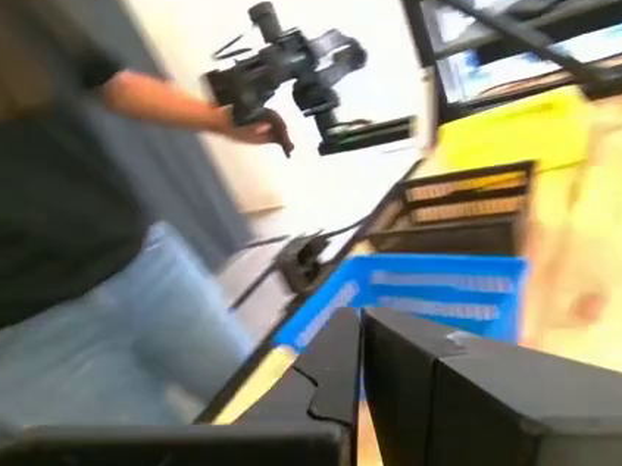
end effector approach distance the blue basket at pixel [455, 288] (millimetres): 225
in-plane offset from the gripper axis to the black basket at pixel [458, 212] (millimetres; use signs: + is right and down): 138, 89
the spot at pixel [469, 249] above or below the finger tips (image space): above
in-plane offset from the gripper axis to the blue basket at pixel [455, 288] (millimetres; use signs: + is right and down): 92, 99
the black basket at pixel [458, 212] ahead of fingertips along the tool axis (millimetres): 387
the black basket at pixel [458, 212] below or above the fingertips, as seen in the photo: above
